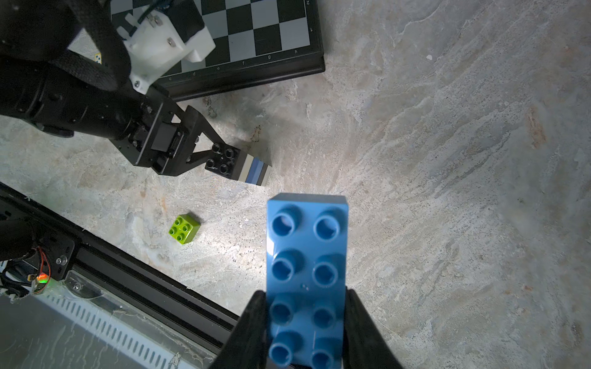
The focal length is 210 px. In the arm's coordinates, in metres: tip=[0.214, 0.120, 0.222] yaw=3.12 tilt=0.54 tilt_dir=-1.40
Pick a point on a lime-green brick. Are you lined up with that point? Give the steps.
Lime-green brick: at (185, 229)
Going straight down, the gripper lands at: (302, 300)
Error right in the image ~ -0.206 m
Error up in the image ~ -0.004 m
Image right, in the arm's axes = (cos(yaw), sin(yaw)) = (cos(3.12), sin(3.12)) = (-1.000, 0.022)
Image up, in the arm's axes = (-sin(yaw), cos(yaw)) = (-0.022, -1.000)
Move = error right * image right + error up * image up = -0.206 * (-1.000, 0.022) + (-0.004) * (-0.022, -1.000) = (0.206, -0.001) m
New position = tip + move = (0.214, 0.120) + (0.206, -0.001) = (0.420, 0.119) m
Distance to move = sqrt(0.206**2 + (-0.001)**2) = 0.206 m
Lined up (within 0.02 m)? 0.206 >= 0.02, so no
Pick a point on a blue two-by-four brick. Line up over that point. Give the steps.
Blue two-by-four brick: at (307, 255)
Going straight down, the gripper lands at: (302, 300)
Error right in the image ~ 0.003 m
Error up in the image ~ 0.024 m
Image right, in the arm's axes = (cos(yaw), sin(yaw)) = (cos(3.12), sin(3.12)) = (-1.000, 0.022)
Image up, in the arm's axes = (-sin(yaw), cos(yaw)) = (-0.022, -1.000)
Move = error right * image right + error up * image up = 0.003 * (-1.000, 0.022) + 0.024 * (-0.022, -1.000) = (-0.004, -0.024) m
New position = tip + move = (0.214, 0.120) + (-0.004, -0.024) = (0.210, 0.096) m
Distance to move = sqrt((-0.004)**2 + (-0.024)**2) = 0.024 m
Lined up before the move (within 0.02 m)? 0.024 >= 0.02, so no
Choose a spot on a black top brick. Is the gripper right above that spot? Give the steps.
Black top brick: at (224, 157)
Going straight down, the gripper lands at: (302, 300)
Error right in the image ~ -0.122 m
Error up in the image ~ 0.091 m
Image right, in the arm's axes = (cos(yaw), sin(yaw)) = (cos(3.12), sin(3.12)) = (-1.000, 0.022)
Image up, in the arm's axes = (-sin(yaw), cos(yaw)) = (-0.022, -1.000)
Move = error right * image right + error up * image up = -0.122 * (-1.000, 0.022) + 0.091 * (-0.022, -1.000) = (0.120, -0.094) m
New position = tip + move = (0.214, 0.120) + (0.120, -0.094) = (0.334, 0.026) m
Distance to move = sqrt(0.120**2 + (-0.094)**2) = 0.152 m
Lined up (within 0.02 m)? 0.152 >= 0.02, so no
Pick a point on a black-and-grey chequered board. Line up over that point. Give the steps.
Black-and-grey chequered board: at (255, 28)
Going straight down, the gripper lands at: (302, 300)
Error right in the image ~ -0.091 m
Error up in the image ~ 0.272 m
Image right, in the arm's axes = (cos(yaw), sin(yaw)) = (cos(3.12), sin(3.12)) = (-1.000, 0.022)
Image up, in the arm's axes = (-sin(yaw), cos(yaw)) = (-0.022, -1.000)
Move = error right * image right + error up * image up = -0.091 * (-1.000, 0.022) + 0.272 * (-0.022, -1.000) = (0.085, -0.274) m
New position = tip + move = (0.214, 0.120) + (0.085, -0.274) = (0.299, -0.154) m
Distance to move = sqrt(0.085**2 + (-0.274)**2) = 0.287 m
Lined up before the move (within 0.02 m)? 0.287 >= 0.02, so no
